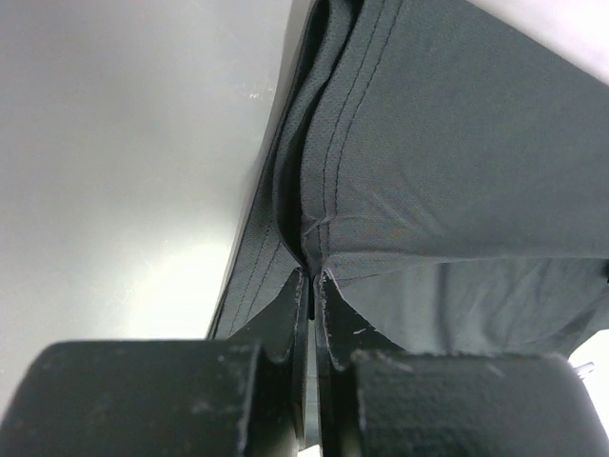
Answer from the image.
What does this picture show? A black two-fingered gripper pinches the stitched edge of a dark grey piece of fabric lying on a pale, shiny surface.
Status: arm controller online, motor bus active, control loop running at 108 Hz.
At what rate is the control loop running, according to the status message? 108 Hz
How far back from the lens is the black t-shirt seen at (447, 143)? I'd say 175 mm.
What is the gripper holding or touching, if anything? Dark grey fabric
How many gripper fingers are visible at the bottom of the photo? Two
